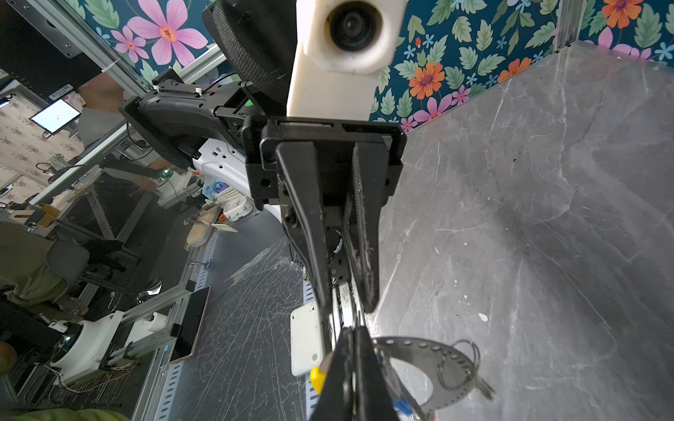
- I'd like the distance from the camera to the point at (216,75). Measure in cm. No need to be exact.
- Looking through the camera, the point at (216,75) is about 57 cm away.
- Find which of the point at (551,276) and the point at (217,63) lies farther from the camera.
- Of the point at (551,276) and the point at (217,63), the one with the larger depth is the point at (217,63).
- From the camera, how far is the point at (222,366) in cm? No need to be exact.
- The photo places the point at (222,366) at a depth of 51 cm.
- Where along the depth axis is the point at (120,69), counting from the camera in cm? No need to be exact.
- Looking through the camera, the point at (120,69) is about 51 cm away.
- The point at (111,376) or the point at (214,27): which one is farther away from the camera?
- In this photo, of the point at (111,376) and the point at (214,27), the more distant one is the point at (111,376).
